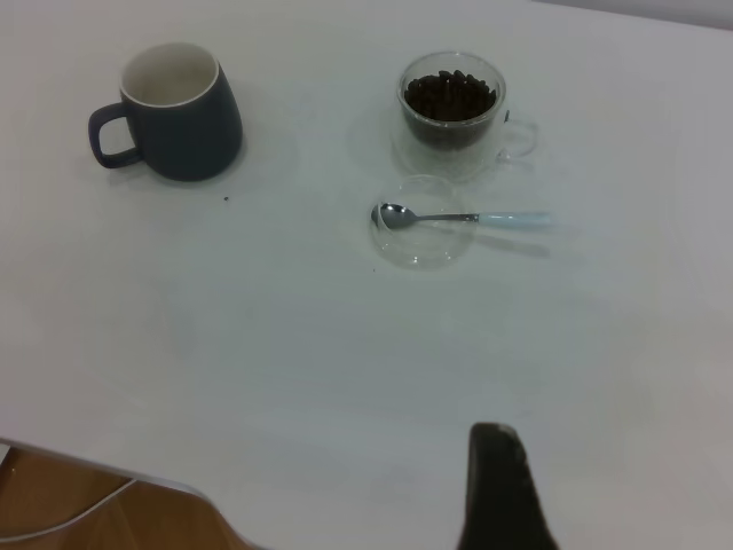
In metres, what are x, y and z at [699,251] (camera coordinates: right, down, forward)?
(0.264, -0.023, 0.549)

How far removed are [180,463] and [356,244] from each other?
21.2 cm

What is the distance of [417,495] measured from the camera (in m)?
0.46

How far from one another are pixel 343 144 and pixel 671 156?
280 mm

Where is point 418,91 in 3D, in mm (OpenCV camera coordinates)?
(47, -155, 569)

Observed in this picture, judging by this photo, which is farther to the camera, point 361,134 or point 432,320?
point 361,134

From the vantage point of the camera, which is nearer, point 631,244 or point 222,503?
point 222,503

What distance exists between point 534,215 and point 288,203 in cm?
20.3

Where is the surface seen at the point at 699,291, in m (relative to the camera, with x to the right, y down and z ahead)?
(0.255, 0.008, 0.531)

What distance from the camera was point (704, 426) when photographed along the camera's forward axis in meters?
0.48

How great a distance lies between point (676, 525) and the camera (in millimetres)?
445

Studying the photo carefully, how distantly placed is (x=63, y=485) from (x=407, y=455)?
0.90 meters

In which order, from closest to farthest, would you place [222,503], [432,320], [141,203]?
[222,503]
[432,320]
[141,203]

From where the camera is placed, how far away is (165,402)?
494 mm

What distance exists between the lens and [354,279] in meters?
0.54

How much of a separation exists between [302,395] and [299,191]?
18.2 centimetres

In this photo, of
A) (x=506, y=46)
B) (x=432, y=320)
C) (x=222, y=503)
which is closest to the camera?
(x=222, y=503)

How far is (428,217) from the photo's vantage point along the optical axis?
571mm

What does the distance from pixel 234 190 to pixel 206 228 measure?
1.68 inches

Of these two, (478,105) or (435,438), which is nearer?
(435,438)

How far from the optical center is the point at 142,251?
557 millimetres

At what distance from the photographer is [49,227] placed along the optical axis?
1.869 ft

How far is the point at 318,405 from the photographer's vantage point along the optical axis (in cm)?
49.0
